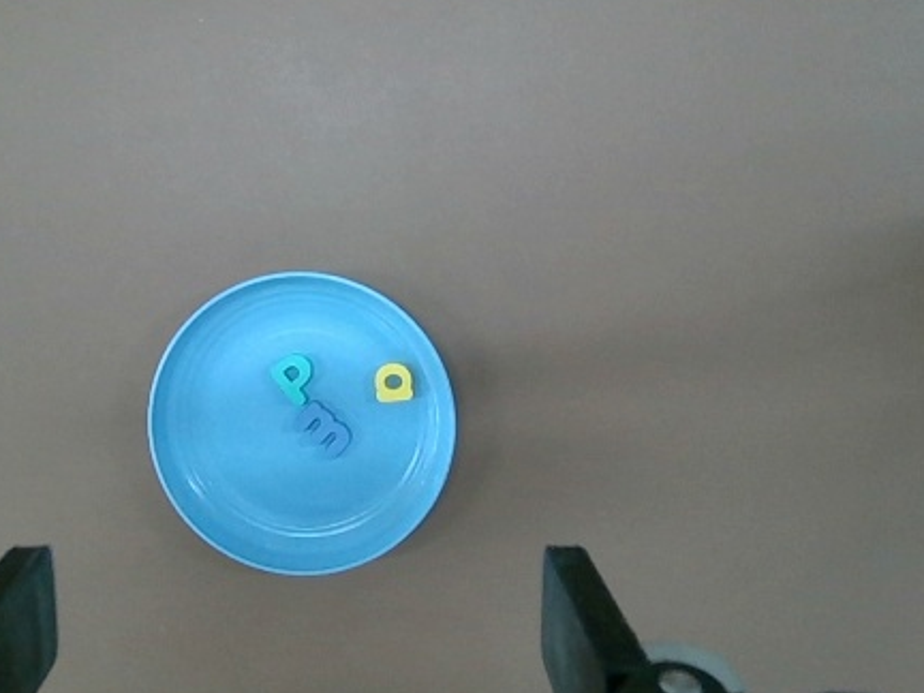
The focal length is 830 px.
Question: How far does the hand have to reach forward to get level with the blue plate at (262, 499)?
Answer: About 14.8 inches

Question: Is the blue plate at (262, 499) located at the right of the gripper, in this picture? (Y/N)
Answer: N

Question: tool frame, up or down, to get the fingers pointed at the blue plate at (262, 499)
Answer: Down

